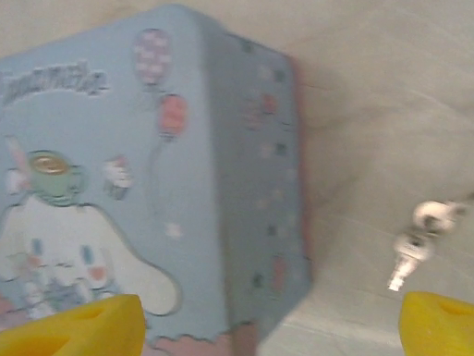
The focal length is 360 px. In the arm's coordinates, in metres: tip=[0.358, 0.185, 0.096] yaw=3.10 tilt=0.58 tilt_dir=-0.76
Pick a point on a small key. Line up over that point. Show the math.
Small key: at (414, 250)
Spot straight below the gripper: (351, 235)
Error right in the picture ~ 0.028 m
Error up in the picture ~ -0.004 m
Picture right, in the arm's axes = (cos(yaw), sin(yaw)) = (cos(3.10), sin(3.10)) = (-0.999, 0.042)
Picture up, in the arm's axes = (-sin(yaw), cos(yaw)) = (-0.042, -0.999)
Move = error right * picture right + error up * picture up = 0.028 * (-0.999, 0.042) + (-0.004) * (-0.042, -0.999) = (-0.028, 0.005) m
New position = tip + move = (0.358, 0.185) + (-0.028, 0.005) = (0.330, 0.190) m
Length of the move = sqrt((-0.028)**2 + 0.005**2) = 0.028 m
Lined up before moving (within 0.02 m)? 0.028 >= 0.02, so no
